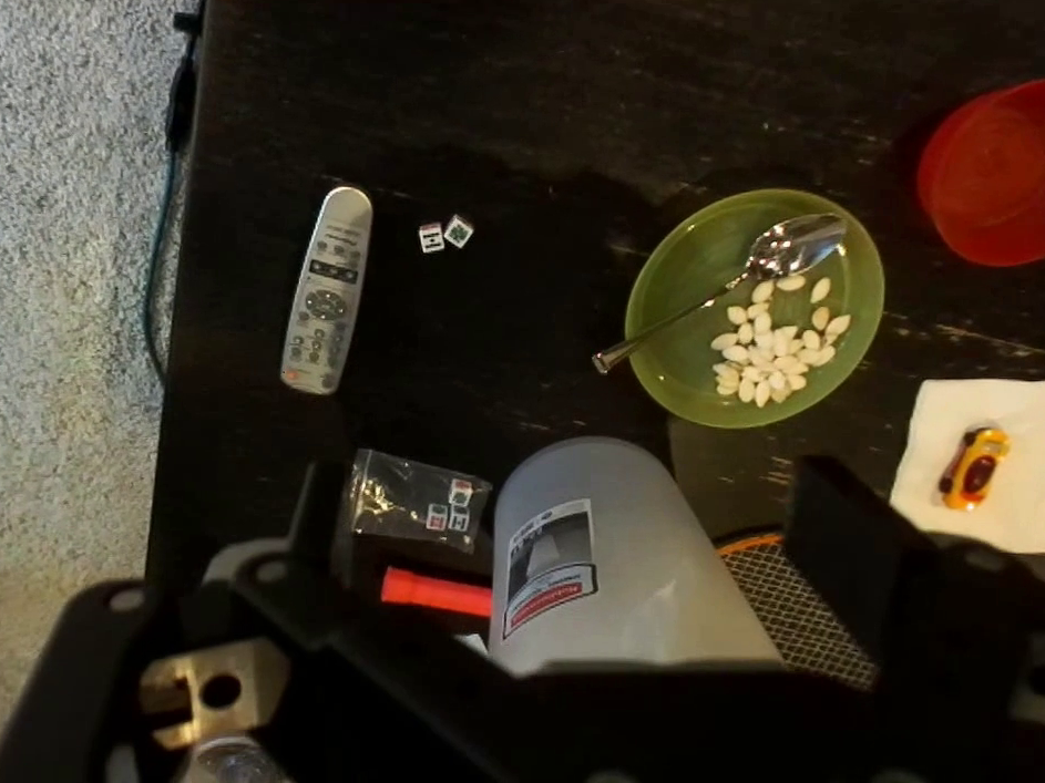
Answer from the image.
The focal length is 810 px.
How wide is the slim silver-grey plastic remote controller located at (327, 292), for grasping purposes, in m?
0.048 m
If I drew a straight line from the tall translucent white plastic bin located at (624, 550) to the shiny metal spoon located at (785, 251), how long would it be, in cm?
25.6 cm
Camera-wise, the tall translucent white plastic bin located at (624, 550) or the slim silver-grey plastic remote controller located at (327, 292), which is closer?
the tall translucent white plastic bin
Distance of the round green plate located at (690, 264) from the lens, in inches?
23.6 in
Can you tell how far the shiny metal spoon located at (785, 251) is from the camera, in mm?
580 mm
